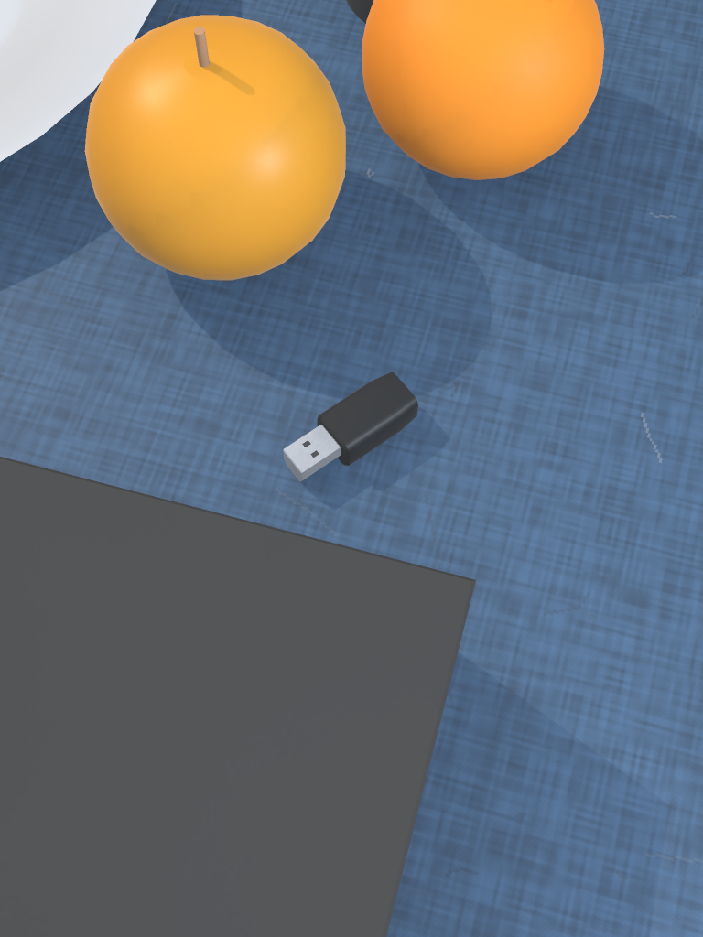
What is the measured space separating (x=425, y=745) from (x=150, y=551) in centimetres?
6.7

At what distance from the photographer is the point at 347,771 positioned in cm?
22.9

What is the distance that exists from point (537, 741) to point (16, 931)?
4.78 inches

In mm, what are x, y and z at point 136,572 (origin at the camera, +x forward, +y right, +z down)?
(246, -43, 21)

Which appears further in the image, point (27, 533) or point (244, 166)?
point (244, 166)

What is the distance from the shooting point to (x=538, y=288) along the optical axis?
334 millimetres

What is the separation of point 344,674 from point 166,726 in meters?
0.035

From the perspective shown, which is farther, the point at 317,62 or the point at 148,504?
the point at 317,62

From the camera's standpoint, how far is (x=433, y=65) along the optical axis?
30.4 cm

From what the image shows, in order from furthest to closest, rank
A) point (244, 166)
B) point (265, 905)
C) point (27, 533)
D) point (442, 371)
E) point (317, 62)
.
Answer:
point (317, 62) → point (442, 371) → point (244, 166) → point (27, 533) → point (265, 905)

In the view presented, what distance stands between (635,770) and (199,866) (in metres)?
0.107

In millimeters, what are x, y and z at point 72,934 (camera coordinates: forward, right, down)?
(216, -49, 82)

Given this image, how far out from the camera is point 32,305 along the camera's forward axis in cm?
33.2

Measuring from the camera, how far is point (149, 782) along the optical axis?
22.8cm

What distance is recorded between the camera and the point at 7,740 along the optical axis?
231mm

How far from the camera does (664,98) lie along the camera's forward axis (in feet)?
1.189

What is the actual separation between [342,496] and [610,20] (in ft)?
0.589

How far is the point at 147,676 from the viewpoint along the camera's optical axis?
237 mm

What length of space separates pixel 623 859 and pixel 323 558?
0.097m

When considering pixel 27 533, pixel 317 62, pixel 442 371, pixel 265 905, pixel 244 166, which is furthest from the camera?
pixel 317 62

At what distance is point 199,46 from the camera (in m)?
0.281

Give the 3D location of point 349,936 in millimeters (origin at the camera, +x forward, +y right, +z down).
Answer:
(216, 0, 83)
